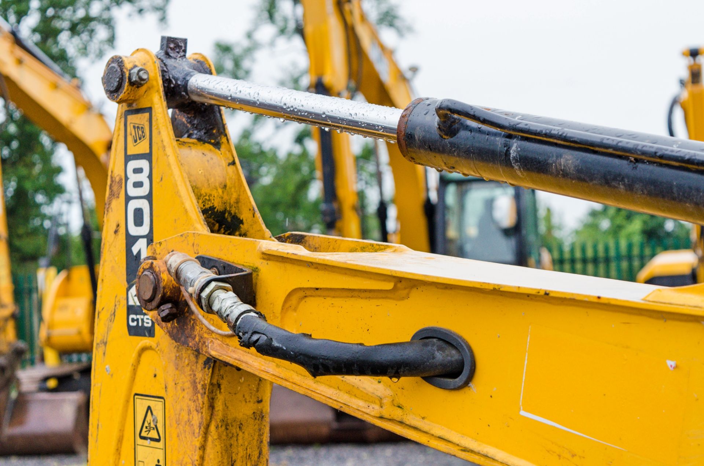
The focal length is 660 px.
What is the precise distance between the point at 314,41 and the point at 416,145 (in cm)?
430

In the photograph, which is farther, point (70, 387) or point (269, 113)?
point (70, 387)

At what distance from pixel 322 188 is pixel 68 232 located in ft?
16.6

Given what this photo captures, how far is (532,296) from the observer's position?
1139 mm

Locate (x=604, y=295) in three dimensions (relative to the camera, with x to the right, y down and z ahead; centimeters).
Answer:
(41, 10, 106)

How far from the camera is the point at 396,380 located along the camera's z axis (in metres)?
1.32

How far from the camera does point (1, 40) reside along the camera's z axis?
6137 mm

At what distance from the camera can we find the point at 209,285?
1408mm

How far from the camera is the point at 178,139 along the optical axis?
1.83m

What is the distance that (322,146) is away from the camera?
5.35 meters

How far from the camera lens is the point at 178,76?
1.79m

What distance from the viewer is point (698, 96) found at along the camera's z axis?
480 centimetres

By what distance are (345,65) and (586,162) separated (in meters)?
4.75

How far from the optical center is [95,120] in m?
6.24

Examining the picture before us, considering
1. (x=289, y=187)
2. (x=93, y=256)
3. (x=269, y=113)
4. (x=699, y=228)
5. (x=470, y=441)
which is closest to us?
(x=470, y=441)

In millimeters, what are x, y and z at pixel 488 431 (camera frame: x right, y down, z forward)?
(248, 360, 1189)

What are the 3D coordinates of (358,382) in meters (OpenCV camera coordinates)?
(0.01, 0.32, 1.38)

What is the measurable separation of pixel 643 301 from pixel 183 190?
3.66 feet

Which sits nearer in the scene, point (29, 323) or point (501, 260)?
point (501, 260)

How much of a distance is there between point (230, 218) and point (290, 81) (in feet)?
54.1

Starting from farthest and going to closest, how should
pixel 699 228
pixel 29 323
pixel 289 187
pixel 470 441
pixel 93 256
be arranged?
pixel 289 187 > pixel 29 323 > pixel 93 256 > pixel 699 228 > pixel 470 441

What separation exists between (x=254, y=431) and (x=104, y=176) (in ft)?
17.2
